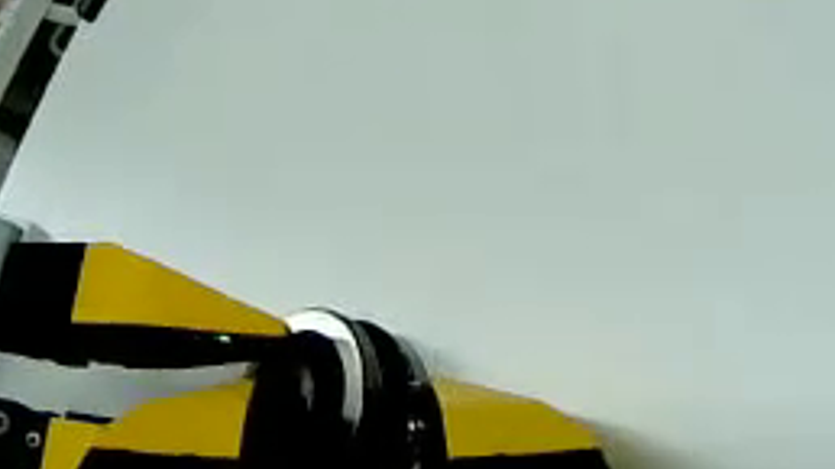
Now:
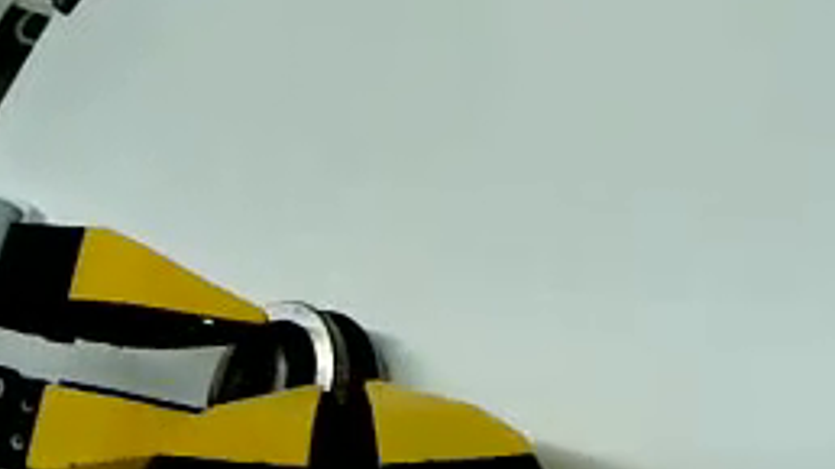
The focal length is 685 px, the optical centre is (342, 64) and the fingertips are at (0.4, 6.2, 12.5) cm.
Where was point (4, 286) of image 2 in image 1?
[6, 311]
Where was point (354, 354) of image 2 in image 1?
[385, 362]
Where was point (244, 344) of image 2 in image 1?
[267, 359]
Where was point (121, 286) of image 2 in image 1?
[126, 304]
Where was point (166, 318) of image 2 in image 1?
[178, 336]
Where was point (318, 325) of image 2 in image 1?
[345, 334]
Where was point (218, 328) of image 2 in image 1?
[236, 344]
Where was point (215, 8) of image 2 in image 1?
[231, 0]
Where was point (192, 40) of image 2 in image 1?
[211, 36]
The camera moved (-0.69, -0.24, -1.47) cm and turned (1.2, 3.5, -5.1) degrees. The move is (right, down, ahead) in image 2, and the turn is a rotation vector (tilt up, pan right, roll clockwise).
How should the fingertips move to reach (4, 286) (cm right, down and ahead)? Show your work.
In image 1: (6, 311)
Lens distortion: significant, but it mostly cancels in the depth
Without the rotation = (6, 311) rotated by (-1.2, -3.5, 5.1) degrees = (-73, 302)
Parallax in x = -73 − 4 = -77 px
Pixels from centre = -73 − 342 = -415 px
Depth = (focal length × move right − pixels from centre × move ahead) / parallax = (685 × (-0.69) − (-415) × (-1.47)) / (-77) = (-472.65 − 610.05) / (-77) = -1082.7 / (-77) = 14.1 cm
Right of the camera ≈ -8.0 cm
Down from the camera ≈ 5.2 cm
Offset = (right, down, depth) − fingertips = (-8.0, 5.2, 14.1) − (0.4, 6.2, 12.5) = (-8.4, -1.0, 1.6) cm
Between the fingers? no
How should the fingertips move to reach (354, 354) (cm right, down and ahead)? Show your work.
In image 1: (385, 362)
Lens distortion: significant, but it mostly cancels in the depth
Without the rotation = (385, 362) rotated by (-1.2, -3.5, 5.1) degrees = (316, 380)
Parallax in x = 316 − 354 = -38 px
Pixels from centre = 316 − 342 = -26 px
Depth = (focal length × move right − pixels from centre × move ahead) / parallax = (685 × (-0.69) − (-26) × (-1.47)) / (-38) = (-472.65 − 38.22) / (-38) = -510.87 / (-38) = 13.4 cm
Right of the camera ≈ 0.2 cm
Down from the camera ≈ 6.0 cm
Offset = (right, down, depth) − fingertips = (0.2, 6.0, 13.4) − (0.4, 6.2, 12.5) = (-0.2, -0.2, 0.9) cm
Between the fingers? maybe
